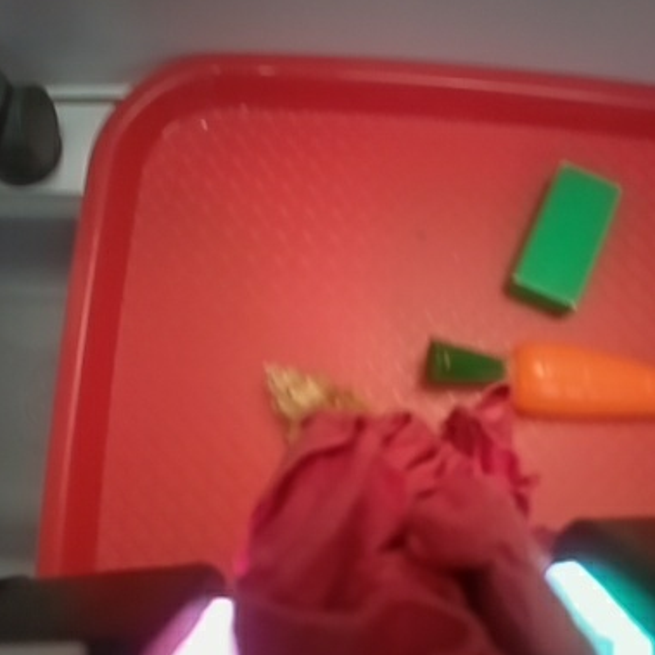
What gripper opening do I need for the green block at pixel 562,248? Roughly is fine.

28 mm

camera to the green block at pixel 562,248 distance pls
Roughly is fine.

231 mm

